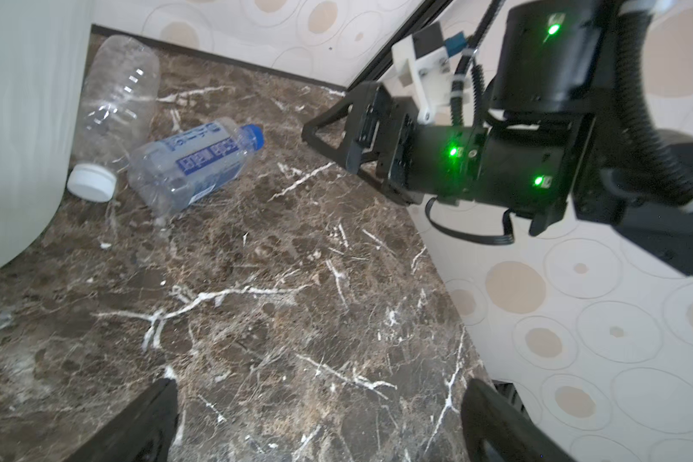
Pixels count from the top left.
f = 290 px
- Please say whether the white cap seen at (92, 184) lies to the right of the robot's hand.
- no
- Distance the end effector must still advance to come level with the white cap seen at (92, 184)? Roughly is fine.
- 17cm from the fingertips.
